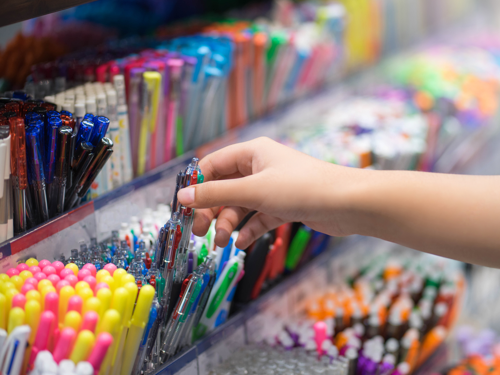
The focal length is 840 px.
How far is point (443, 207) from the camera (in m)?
0.766
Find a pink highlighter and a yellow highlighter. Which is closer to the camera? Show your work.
Pink highlighter: at (42, 335), depth ≈ 69.6 cm
Yellow highlighter: at (148, 118), depth ≈ 94.2 cm
Compare the depths: 69.6 < 94.2
Closer: pink highlighter
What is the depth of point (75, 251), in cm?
81.5
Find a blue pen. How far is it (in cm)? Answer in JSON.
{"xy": [51, 164], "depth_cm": 79.0}
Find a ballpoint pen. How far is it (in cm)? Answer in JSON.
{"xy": [187, 219], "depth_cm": 79.5}
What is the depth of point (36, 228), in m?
0.795
